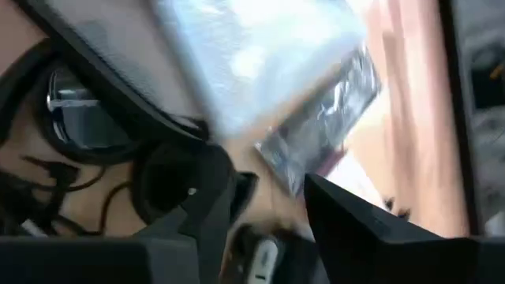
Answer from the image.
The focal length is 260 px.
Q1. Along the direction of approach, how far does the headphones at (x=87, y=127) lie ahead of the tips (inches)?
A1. 2.4 inches.

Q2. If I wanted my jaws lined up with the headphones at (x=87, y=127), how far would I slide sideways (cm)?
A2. Left 11.7 centimetres.

